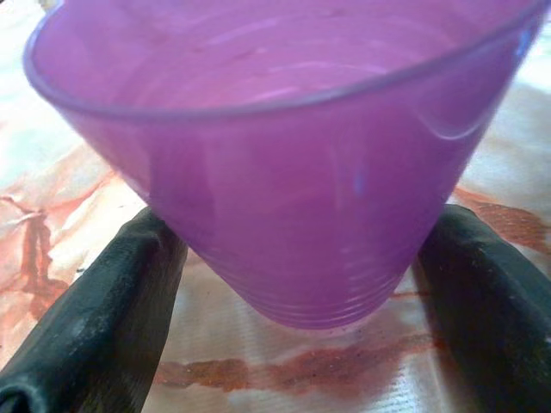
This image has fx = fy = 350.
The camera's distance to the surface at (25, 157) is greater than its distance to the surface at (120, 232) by 0.11 meters.
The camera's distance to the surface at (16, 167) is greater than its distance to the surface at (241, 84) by 0.09 meters.
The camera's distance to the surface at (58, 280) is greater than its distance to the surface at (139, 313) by 0.06 meters.
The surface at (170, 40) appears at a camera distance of 0.08 meters.
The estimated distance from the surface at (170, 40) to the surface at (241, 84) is 0.02 meters.
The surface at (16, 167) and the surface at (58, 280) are 0.10 meters apart.
